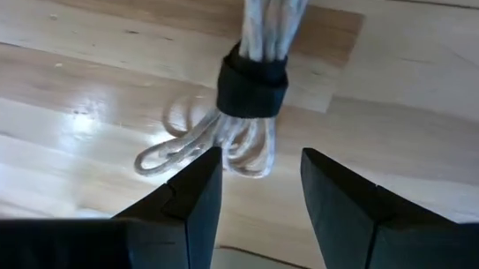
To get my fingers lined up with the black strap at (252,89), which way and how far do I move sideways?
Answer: 0.7 centimeters left
